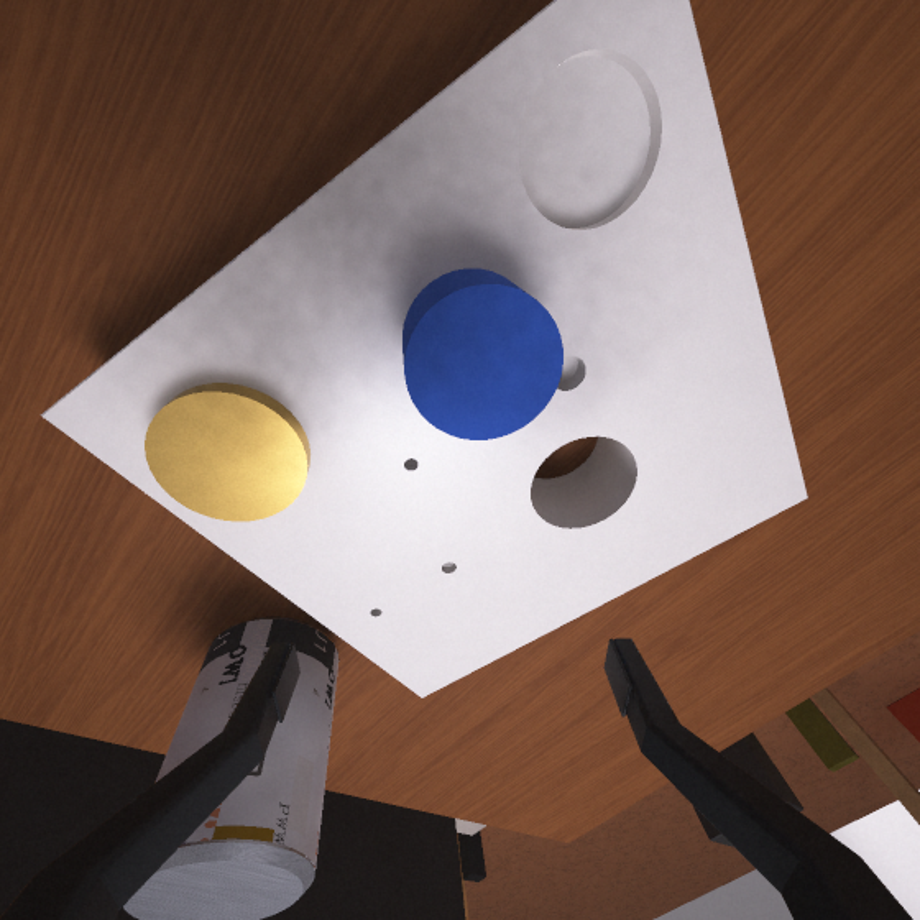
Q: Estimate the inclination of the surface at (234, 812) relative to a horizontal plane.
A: 90°.
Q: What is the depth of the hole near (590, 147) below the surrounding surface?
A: 0.7 cm.
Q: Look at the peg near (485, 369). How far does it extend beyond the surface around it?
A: 2.8 cm.
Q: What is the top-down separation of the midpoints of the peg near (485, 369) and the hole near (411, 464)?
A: 5.1 cm.
